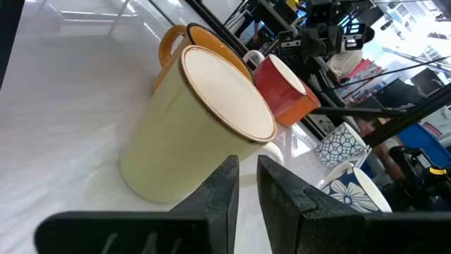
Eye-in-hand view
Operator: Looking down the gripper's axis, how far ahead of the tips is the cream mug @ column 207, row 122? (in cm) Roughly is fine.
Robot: Approx. 4 centimeters.
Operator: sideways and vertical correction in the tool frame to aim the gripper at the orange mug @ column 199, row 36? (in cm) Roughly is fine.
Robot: 5 centimeters left, then 7 centimeters up.
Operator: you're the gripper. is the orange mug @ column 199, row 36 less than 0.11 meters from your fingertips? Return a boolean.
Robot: False
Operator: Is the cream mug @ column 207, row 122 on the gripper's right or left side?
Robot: Left!
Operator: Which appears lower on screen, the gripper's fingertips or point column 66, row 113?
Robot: The gripper's fingertips.
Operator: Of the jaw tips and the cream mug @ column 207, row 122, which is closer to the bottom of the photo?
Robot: The jaw tips.
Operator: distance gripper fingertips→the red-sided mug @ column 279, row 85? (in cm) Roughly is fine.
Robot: approx 28 centimeters
